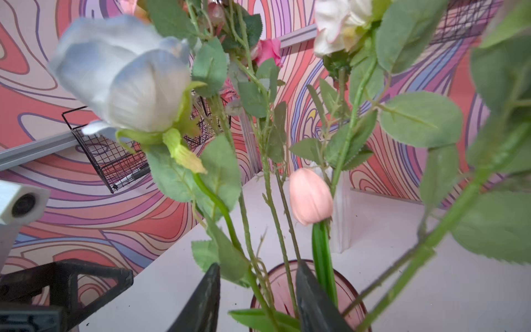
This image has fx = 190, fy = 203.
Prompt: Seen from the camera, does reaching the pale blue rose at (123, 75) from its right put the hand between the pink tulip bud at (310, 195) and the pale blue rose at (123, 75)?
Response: yes

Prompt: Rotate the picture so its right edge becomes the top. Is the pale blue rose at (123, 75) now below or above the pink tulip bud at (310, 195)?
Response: below

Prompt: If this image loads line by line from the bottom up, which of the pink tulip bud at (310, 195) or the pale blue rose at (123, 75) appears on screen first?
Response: the pink tulip bud

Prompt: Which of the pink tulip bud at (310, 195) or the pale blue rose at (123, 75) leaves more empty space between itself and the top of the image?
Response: the pink tulip bud

